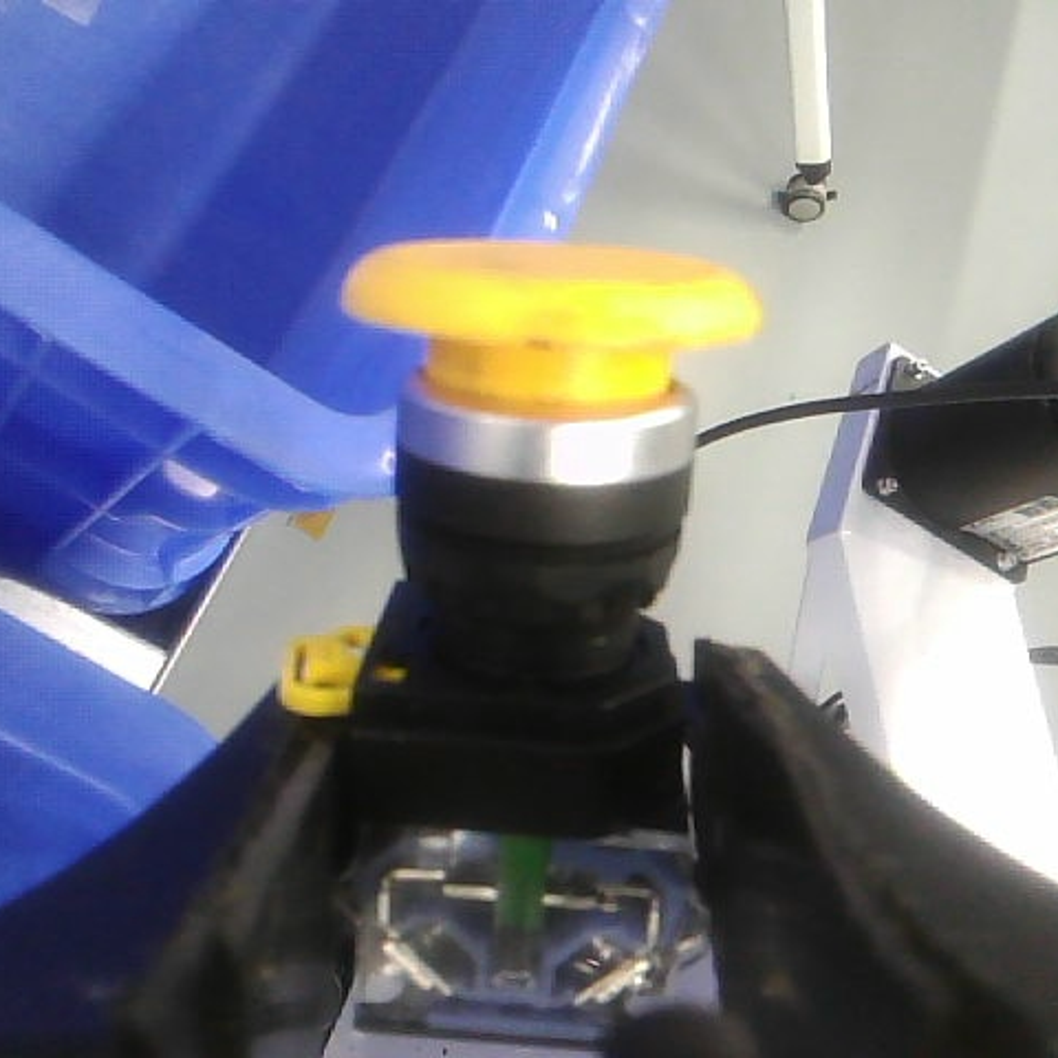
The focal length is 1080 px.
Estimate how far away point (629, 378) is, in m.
0.094
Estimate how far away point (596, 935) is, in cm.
10.5
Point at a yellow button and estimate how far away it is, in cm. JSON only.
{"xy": [547, 325], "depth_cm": 8.7}
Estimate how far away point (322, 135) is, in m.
0.396
